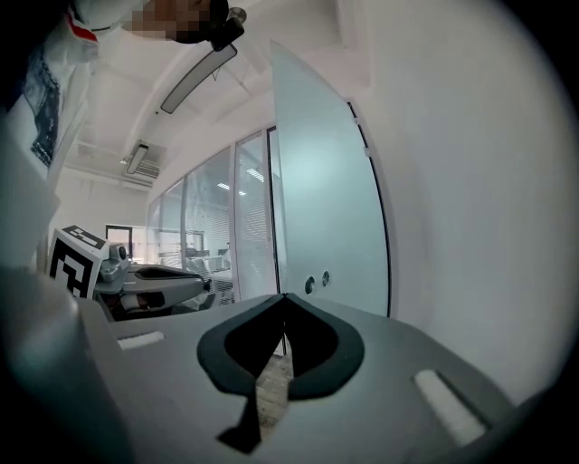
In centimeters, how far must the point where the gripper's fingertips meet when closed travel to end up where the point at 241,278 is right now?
124.1

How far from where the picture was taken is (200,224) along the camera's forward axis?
58.09 inches

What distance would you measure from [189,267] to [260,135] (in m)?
1.829

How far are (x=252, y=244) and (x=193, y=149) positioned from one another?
1.912 metres

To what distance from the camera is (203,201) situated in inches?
58.37

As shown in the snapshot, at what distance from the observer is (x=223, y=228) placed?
1.306m

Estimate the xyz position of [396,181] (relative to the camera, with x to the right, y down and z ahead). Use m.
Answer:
(0.689, -0.285, 0.714)

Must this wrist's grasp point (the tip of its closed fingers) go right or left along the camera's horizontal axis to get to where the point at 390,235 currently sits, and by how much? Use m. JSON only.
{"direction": "right", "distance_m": 0.642}

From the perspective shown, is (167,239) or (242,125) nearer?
(242,125)

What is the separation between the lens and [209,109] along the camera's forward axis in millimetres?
1719

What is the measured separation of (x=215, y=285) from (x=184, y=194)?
4.564ft

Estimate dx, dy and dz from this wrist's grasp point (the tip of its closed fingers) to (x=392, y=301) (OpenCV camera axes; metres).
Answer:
(0.672, 0.427, 0.581)

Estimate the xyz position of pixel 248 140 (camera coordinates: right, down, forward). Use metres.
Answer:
(-0.429, -0.914, 1.291)

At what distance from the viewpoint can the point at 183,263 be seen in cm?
161.7

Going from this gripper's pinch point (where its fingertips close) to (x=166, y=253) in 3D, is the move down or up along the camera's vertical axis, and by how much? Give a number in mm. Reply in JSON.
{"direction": "down", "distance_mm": 415}

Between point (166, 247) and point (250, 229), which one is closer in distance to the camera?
point (250, 229)

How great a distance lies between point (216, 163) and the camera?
1446 mm

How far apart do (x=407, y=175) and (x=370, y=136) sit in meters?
0.387

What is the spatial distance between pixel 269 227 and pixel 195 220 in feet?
3.584

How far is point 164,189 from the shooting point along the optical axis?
81.66 inches

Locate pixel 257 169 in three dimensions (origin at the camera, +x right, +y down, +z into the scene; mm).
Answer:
(-290, -535, 1200)

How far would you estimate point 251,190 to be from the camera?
1207mm

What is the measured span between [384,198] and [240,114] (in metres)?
1.831

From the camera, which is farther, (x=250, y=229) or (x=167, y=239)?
(x=167, y=239)

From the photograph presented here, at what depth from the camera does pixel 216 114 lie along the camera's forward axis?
1.589 meters
